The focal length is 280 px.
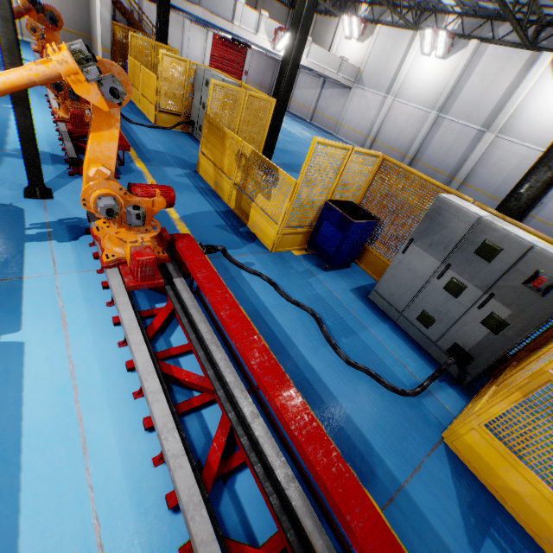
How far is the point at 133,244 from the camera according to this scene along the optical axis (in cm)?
329

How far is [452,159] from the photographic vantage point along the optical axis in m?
18.6

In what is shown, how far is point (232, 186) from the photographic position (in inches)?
255

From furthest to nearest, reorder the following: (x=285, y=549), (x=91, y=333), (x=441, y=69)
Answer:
(x=441, y=69) > (x=91, y=333) > (x=285, y=549)

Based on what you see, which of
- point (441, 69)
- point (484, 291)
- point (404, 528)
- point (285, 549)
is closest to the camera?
point (285, 549)

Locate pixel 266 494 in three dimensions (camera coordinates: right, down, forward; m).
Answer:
(-0.08, 1.72, 2.18)

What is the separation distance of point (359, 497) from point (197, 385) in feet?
5.59

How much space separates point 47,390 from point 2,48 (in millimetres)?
4263

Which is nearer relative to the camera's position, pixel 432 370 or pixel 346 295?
pixel 432 370

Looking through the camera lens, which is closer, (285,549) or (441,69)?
(285,549)

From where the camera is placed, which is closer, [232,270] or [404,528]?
[404,528]

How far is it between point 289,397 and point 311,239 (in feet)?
13.0

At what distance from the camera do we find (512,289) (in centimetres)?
369

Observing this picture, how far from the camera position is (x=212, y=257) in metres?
4.87

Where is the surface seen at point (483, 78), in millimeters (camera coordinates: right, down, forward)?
(12548, -12024, 16766)

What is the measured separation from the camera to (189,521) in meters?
1.84

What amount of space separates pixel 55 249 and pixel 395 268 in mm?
5327

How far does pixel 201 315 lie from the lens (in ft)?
10.7

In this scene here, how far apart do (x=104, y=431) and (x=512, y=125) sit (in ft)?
74.7

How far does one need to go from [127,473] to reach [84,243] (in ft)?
10.8

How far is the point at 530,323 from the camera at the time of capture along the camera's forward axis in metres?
3.59

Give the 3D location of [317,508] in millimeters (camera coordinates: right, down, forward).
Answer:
(365, 2063, 2459)

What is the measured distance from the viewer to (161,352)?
3.08 metres
